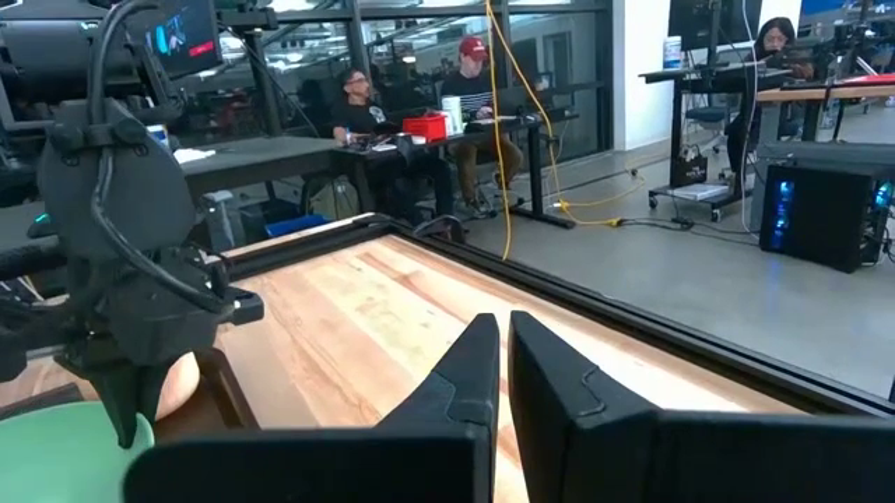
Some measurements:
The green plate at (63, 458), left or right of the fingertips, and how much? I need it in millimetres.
303 millimetres left

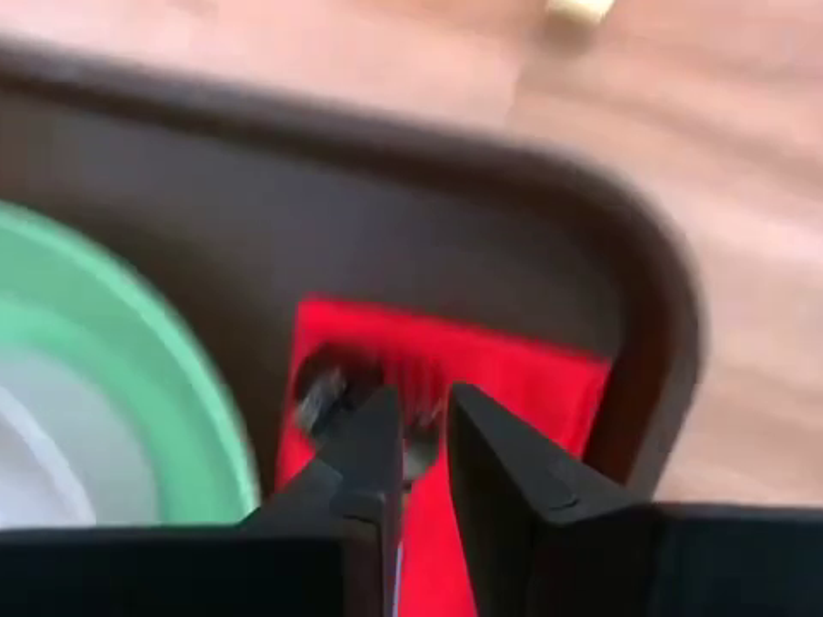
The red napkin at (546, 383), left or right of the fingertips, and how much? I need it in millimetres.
53 millimetres right

